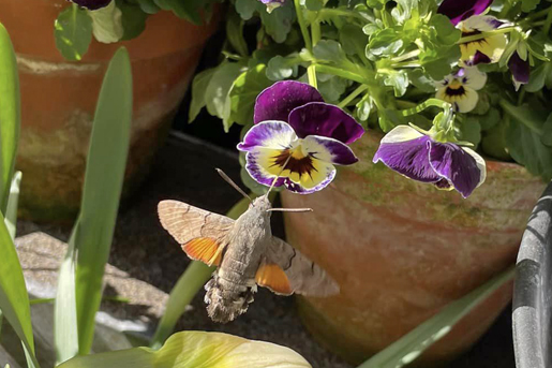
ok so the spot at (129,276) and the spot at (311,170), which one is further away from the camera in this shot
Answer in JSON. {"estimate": "spot at (129,276)"}
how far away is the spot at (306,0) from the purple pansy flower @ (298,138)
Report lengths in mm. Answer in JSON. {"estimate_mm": 50}
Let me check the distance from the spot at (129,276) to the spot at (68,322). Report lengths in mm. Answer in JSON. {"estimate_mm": 108}
